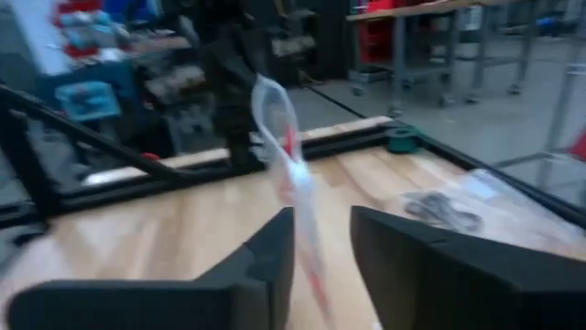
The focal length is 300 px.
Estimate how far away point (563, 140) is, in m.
2.03
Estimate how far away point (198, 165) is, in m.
0.62
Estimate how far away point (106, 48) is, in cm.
226.5
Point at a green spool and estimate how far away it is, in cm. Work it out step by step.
Pixel: (404, 138)
Edge pixels: (389, 139), (418, 139)
Size in the image = 418 - 389 = 29 px
True size: about 5.8 cm
Depth = focal length * true size / size in the image = 300 * 5.8 / 29 = 60.0 cm
